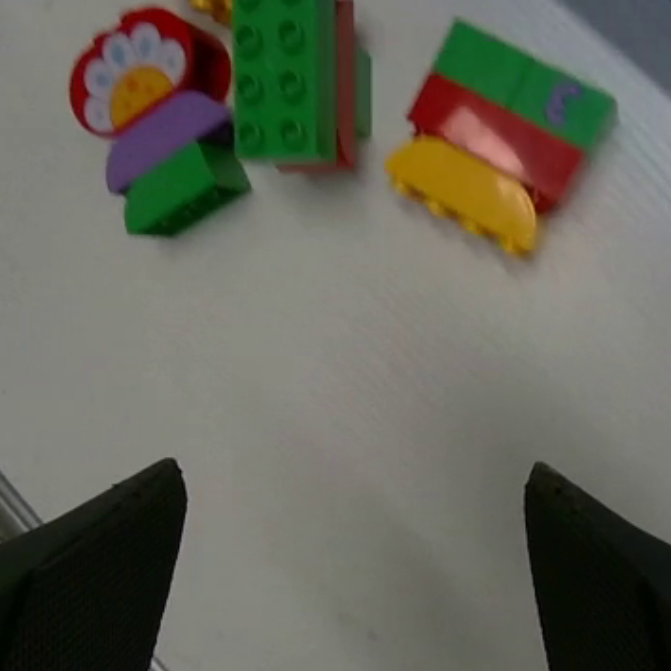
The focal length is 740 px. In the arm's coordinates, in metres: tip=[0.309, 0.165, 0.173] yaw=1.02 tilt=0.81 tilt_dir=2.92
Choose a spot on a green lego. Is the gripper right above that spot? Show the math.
Green lego: pixel (360, 53)
Where the gripper would land: (497, 387)
Offset right in the picture ≈ -0.055 m
Offset up in the picture ≈ 0.131 m
Picture right, in the arm's axes = (cos(yaw), sin(yaw)) = (cos(1.02), sin(1.02)) = (0.523, 0.852)
Picture up, in the arm's axes = (-sin(yaw), cos(yaw)) = (-0.852, 0.523)
Move = offset right · picture right + offset up · picture up = -0.055 · (0.523, 0.852) + 0.131 · (-0.852, 0.523) = (-0.140, 0.022) m
Target = tip + move = (0.309, 0.165) + (-0.140, 0.022) = (0.169, 0.187) m
Distance to move = √((-0.140)² + 0.022²) = 0.142 m
Lined up (within 0.02 m)? 0.142 ≥ 0.02, so no
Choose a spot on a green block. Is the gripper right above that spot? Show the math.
Green block: pixel (284, 36)
Where the gripper would land: (497, 387)
Offset right in the picture ≈ -0.066 m
Offset up in the picture ≈ 0.124 m
Picture right, in the arm's axes = (cos(yaw), sin(yaw)) = (cos(1.02), sin(1.02)) = (0.523, 0.852)
Picture up, in the arm's axes = (-sin(yaw), cos(yaw)) = (-0.852, 0.523)
Move = offset right · picture right + offset up · picture up = -0.066 · (0.523, 0.852) + 0.124 · (-0.852, 0.523) = (-0.140, 0.009) m
Target = tip + move = (0.309, 0.165) + (-0.140, 0.009) = (0.169, 0.174) m
Distance to move = √((-0.140)² + 0.009²) = 0.140 m
Lined up (within 0.02 m)? 0.140 ≥ 0.02, so no
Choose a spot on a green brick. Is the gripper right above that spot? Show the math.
Green brick: pixel (473, 59)
Where the gripper would land: (497, 387)
Offset right in the picture ≈ -0.006 m
Offset up in the picture ≈ 0.118 m
Picture right, in the arm's axes = (cos(yaw), sin(yaw)) = (cos(1.02), sin(1.02)) = (0.523, 0.852)
Picture up, in the arm's axes = (-sin(yaw), cos(yaw)) = (-0.852, 0.523)
Move = offset right · picture right + offset up · picture up = -0.006 · (0.523, 0.852) + 0.118 · (-0.852, 0.523) = (-0.104, 0.057) m
Target = tip + move = (0.309, 0.165) + (-0.104, 0.057) = (0.205, 0.222) m
Distance to move = √((-0.104)² + 0.057²) = 0.119 m
Lined up (within 0.02 m)? 0.119 ≥ 0.02, so no
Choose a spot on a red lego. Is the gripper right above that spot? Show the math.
Red lego: pixel (545, 163)
Where the gripper would land: (497, 387)
Offset right in the picture ≈ 0.020 m
Offset up in the picture ≈ 0.083 m
Picture right, in the arm's axes = (cos(yaw), sin(yaw)) = (cos(1.02), sin(1.02)) = (0.523, 0.852)
Picture up, in the arm's axes = (-sin(yaw), cos(yaw)) = (-0.852, 0.523)
Move = offset right · picture right + offset up · picture up = 0.020 · (0.523, 0.852) + 0.083 · (-0.852, 0.523) = (-0.060, 0.060) m
Target = tip + move = (0.309, 0.165) + (-0.060, 0.060) = (0.249, 0.225) m
Distance to move = √((-0.060)² + 0.060²) = 0.085 m
Lined up (within 0.02 m)? 0.085 ≥ 0.02, so no
